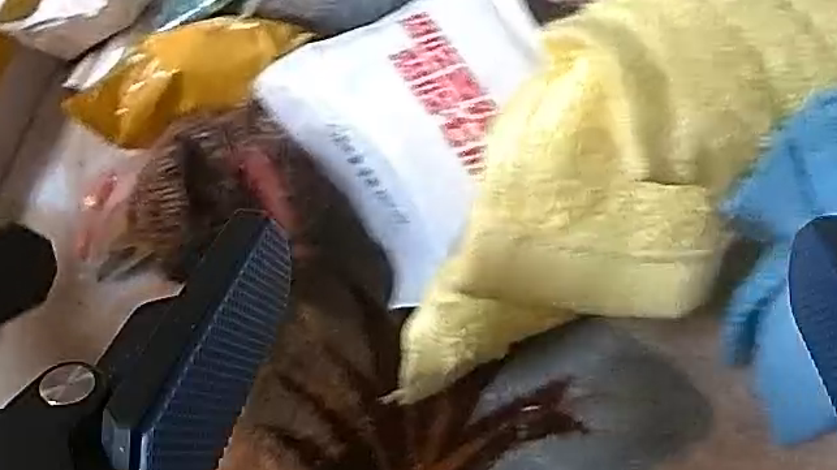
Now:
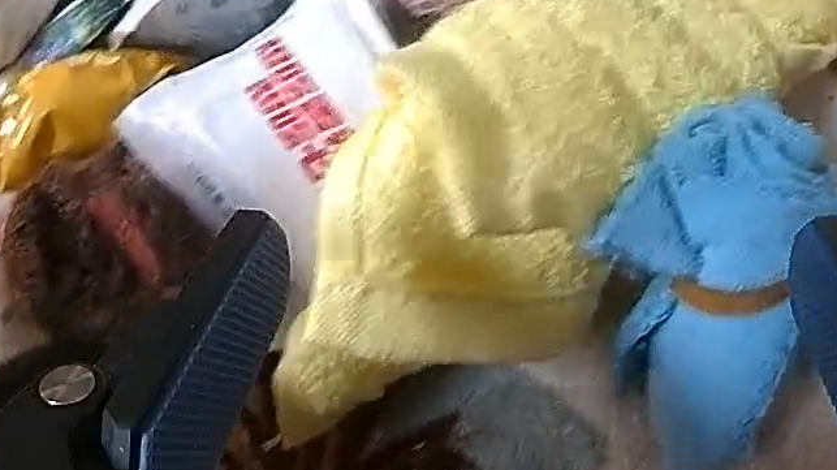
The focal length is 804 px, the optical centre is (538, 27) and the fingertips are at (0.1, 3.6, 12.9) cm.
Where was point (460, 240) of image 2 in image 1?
[618, 191]
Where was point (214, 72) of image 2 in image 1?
[358, 40]
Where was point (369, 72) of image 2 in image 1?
[510, 49]
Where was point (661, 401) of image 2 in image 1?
[768, 369]
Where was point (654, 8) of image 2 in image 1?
[785, 1]
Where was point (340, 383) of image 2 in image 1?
[479, 335]
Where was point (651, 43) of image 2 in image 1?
[784, 30]
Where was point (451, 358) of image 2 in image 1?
[587, 313]
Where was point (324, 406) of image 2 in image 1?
[456, 360]
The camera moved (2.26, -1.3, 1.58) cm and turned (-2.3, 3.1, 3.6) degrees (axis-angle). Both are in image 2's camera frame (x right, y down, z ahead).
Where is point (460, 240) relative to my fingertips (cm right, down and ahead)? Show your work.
Match in image 1: (618, 191)
Lens distortion: small
With the camera's turn undone = (618, 191) rotated by (2.3, -3.1, -3.6) degrees = (583, 153)
Disparity in x = 583 - 460 = 123 px
Pixels from centre = 583 - 538 = 45 px
Depth = (focal length * move right - pixels from centre * move ahead) / disparity = (804 * 2.26 - 45 * 1.58) / 123 = (1817.04 - 71.1) / 123 = 1745.94 / 123 = 14.2 cm
Right of the camera = (x - centre x) * depth / focal length = (460 - 538) * 14.2 / 804 = -1.4 cm
Down from the camera = (y - centre y) * depth / focal length = (240 - 27) * 14.2 / 804 = 3.8 cm
From the fingertips = (right, down, depth) - fingertips = (-1.4, 3.8, 14.2) - (0.1, 3.6, 12.9) = (-1.5, 0.2, 1.3) cm
Between the fingers? maybe
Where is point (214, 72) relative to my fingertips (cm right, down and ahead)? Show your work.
Match in image 1: (358, 40)
Lens distortion: too large to triangulate
Estimated depth: about 19.2 cm
Right of the camera: about -8.2 cm
Down from the camera: about 1.1 cm
From the fingertips = (right, down, depth) - fingertips = (-8.2, 1.1, 19.2) - (0.1, 3.6, 12.9) = (-8.3, -2.5, 6.3) cm
Between the fingers? no
